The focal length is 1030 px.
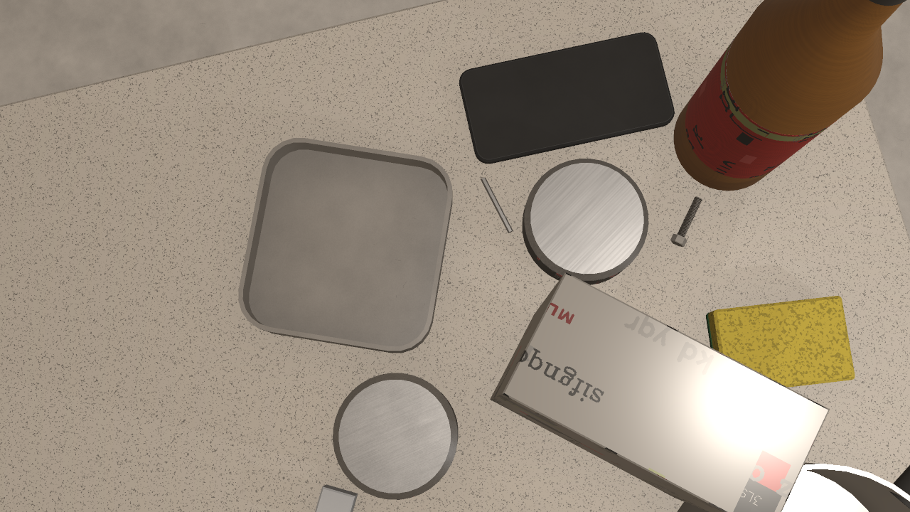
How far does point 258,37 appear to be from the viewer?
1.476 meters

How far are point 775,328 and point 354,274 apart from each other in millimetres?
292

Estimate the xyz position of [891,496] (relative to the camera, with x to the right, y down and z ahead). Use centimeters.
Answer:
(26.8, 14.8, 63.3)

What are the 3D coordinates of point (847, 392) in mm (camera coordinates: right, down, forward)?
(272, 95, 717)

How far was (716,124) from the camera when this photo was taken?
639mm

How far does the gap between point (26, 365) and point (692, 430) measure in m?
0.473

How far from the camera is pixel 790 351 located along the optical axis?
696 mm

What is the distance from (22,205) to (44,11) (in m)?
0.855

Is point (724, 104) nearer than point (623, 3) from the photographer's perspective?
Yes

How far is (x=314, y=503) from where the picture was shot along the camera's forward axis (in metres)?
0.708

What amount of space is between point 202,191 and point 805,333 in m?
0.432

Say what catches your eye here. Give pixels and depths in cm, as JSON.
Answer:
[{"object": "bolt", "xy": [686, 223], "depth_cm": 72.8}]

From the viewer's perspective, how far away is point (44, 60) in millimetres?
1473

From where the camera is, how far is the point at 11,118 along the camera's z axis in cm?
75.0

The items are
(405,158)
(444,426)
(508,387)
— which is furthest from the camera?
(405,158)

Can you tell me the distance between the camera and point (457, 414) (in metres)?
0.716

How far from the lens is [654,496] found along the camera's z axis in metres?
0.707
